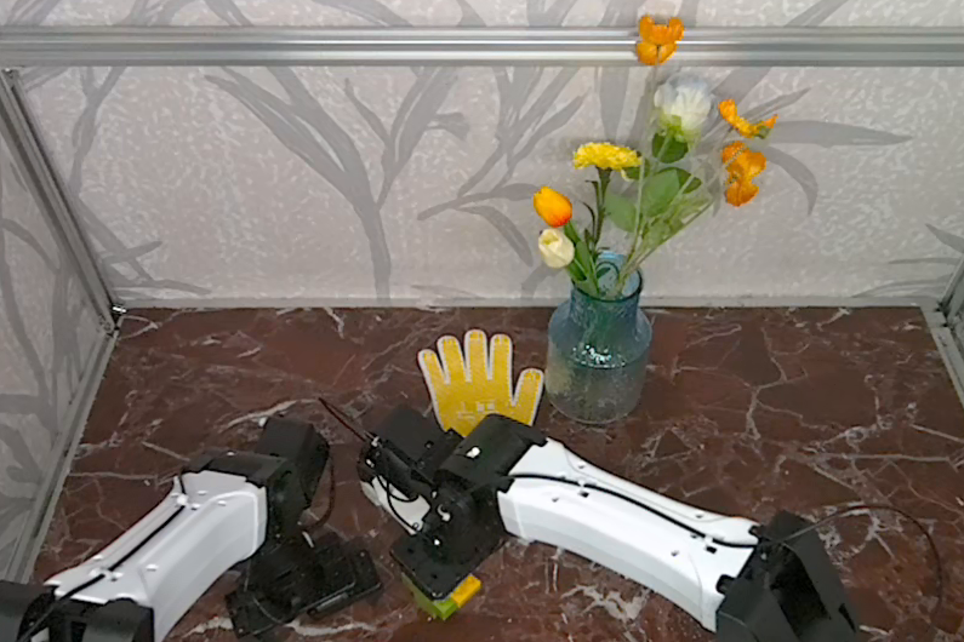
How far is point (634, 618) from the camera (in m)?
0.943
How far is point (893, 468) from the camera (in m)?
1.070
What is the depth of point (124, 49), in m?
0.954
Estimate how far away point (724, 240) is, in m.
1.206
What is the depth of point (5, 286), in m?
1.043
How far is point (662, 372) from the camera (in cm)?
116.3
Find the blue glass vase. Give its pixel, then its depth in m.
(600, 336), 1.056 m
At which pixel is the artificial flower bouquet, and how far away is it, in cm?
(639, 205), 96.8 cm
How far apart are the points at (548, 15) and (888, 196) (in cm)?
51.2
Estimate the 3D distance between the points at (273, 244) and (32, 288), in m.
0.300
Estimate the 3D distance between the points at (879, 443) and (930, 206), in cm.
32.6
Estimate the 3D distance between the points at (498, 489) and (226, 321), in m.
0.713
